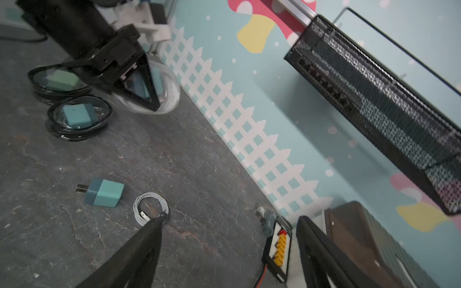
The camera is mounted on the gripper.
Lateral shift needed to align the end effector with the loose teal charger in metres? Tell me briefly.
=> Roughly 0.194 meters to the left for the loose teal charger.
How far ahead of the fingertips is the loose teal charger, measured along the gripper's pointing direction in metres? Tell me briefly.
=> That'd be 0.129 meters.
